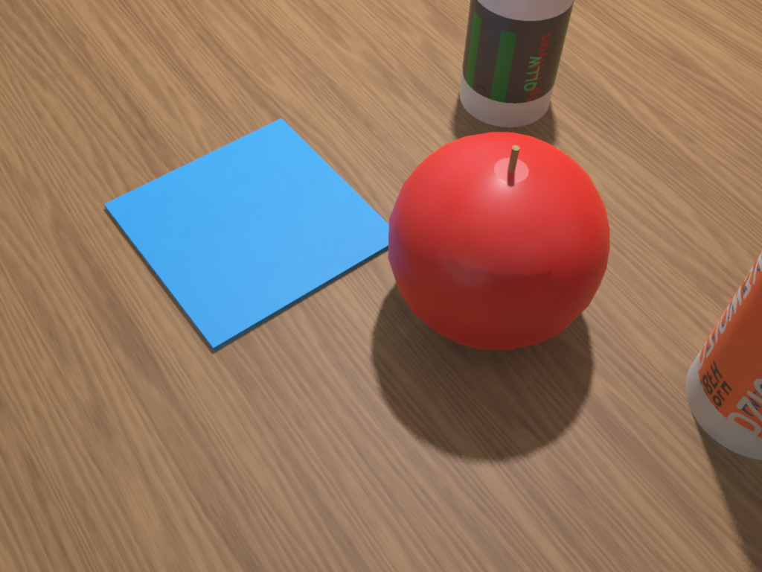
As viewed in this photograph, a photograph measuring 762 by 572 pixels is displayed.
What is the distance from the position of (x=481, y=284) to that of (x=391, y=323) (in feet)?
0.217

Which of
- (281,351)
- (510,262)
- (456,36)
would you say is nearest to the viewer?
(510,262)

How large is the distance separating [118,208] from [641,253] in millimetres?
227

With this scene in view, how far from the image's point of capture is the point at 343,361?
318 millimetres

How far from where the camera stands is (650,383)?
1.031ft

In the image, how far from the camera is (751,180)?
1.246 feet

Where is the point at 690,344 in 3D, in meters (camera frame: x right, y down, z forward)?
(0.123, 0.023, 0.325)

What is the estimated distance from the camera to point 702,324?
0.331 m

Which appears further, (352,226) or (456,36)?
(456,36)

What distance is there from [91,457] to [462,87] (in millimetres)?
239

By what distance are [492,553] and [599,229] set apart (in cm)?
11.5

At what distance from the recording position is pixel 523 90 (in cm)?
38.0

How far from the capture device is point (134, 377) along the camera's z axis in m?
0.312

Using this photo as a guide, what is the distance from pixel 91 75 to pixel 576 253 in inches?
10.69

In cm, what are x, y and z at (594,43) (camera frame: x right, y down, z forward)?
(11.3, -12.9, 43.8)

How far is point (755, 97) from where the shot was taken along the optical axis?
0.415 meters

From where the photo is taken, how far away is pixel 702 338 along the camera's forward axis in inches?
12.88

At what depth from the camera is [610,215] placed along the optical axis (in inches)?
14.38

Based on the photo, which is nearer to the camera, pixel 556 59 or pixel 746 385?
pixel 746 385

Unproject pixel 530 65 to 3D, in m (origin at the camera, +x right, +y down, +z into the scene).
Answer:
(0.067, -0.099, 0.369)

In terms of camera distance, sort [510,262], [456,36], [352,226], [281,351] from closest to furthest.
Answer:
[510,262]
[281,351]
[352,226]
[456,36]

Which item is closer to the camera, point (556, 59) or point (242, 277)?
point (242, 277)

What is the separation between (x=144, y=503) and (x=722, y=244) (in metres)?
0.258
